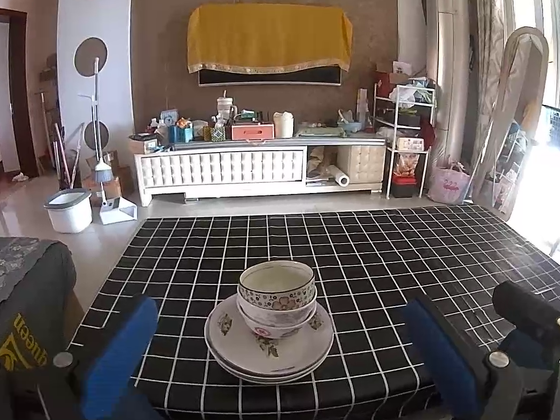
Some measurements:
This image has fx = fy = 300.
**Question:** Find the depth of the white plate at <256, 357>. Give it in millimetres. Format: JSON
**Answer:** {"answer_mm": 381}

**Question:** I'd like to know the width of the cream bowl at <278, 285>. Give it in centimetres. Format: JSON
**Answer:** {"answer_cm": 10.3}

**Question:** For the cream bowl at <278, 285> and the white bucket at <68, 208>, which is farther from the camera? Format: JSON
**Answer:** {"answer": "white bucket"}

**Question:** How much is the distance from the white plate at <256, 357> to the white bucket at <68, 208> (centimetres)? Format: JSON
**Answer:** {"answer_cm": 166.3}

